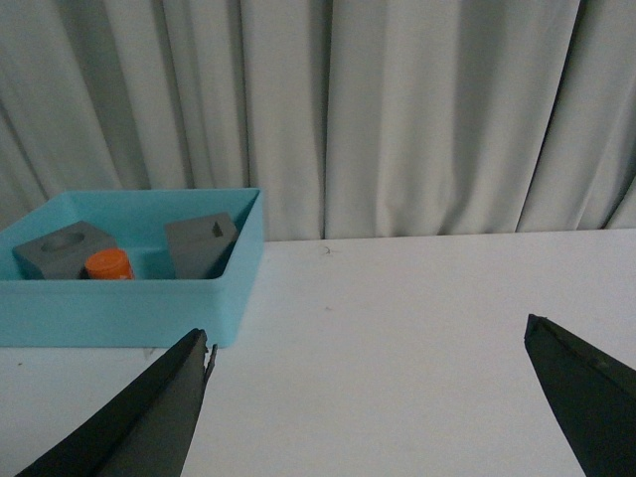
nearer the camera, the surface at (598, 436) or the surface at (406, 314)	The surface at (598, 436)
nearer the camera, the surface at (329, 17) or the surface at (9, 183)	The surface at (329, 17)
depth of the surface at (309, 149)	578 millimeters
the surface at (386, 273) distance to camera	575 millimeters
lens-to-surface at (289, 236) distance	659 millimeters
